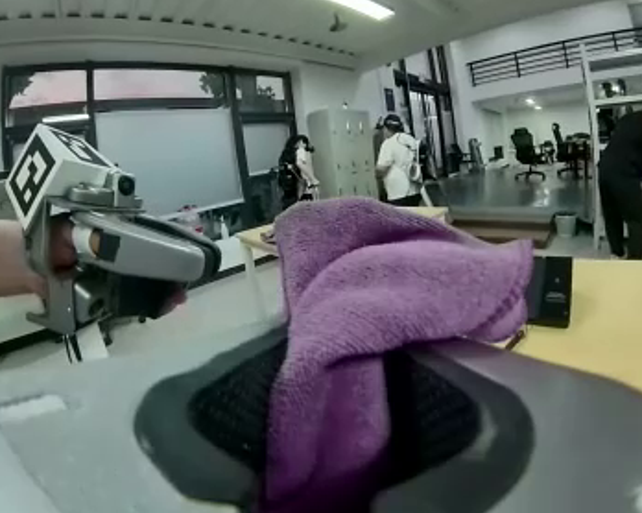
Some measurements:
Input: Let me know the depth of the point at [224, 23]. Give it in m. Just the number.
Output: 2.27
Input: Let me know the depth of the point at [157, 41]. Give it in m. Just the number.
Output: 2.11
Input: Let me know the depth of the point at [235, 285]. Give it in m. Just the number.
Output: 2.87
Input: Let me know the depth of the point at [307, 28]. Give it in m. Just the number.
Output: 2.67
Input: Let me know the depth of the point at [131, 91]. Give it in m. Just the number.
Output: 2.37
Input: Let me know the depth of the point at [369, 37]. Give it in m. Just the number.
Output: 3.09
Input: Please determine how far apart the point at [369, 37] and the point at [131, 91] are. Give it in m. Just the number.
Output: 3.18
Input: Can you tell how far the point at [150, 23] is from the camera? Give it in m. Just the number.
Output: 1.95
